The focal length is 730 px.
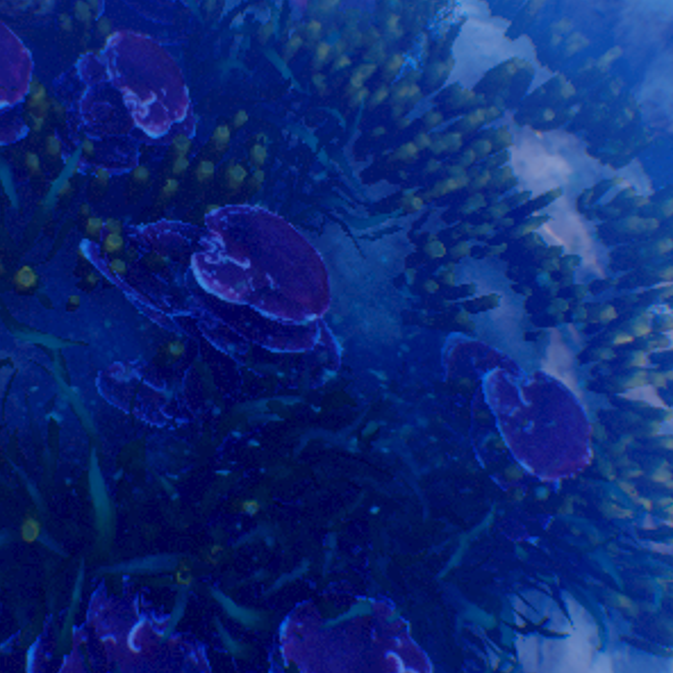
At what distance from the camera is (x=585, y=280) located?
8.50 m

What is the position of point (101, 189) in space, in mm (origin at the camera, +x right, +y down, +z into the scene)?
(-1757, -1098, 5114)

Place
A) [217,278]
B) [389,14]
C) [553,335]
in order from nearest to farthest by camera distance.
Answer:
[217,278] → [389,14] → [553,335]

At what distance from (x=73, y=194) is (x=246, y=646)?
3363 mm

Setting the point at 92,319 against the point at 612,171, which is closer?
the point at 92,319

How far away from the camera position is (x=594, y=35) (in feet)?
33.9

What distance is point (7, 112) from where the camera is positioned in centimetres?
470

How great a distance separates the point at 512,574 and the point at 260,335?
288 cm

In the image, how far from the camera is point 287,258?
4.92m

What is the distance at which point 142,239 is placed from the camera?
5.18 metres

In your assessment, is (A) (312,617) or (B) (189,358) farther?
(B) (189,358)

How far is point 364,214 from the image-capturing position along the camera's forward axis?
22.3ft

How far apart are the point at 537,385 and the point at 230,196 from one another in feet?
9.67

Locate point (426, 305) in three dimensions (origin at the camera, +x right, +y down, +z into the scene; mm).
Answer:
(782, -322, 7096)

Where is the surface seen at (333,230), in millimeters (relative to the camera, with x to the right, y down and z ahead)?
(-72, -969, 6544)

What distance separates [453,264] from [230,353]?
3.09 metres

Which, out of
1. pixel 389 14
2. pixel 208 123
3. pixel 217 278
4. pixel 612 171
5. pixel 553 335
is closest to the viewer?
pixel 217 278

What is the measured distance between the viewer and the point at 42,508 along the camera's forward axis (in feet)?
14.4

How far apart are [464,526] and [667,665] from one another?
4.26 m

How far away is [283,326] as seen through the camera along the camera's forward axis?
16.8 feet

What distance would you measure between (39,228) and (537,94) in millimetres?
5959

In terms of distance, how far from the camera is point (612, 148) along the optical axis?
29.1ft
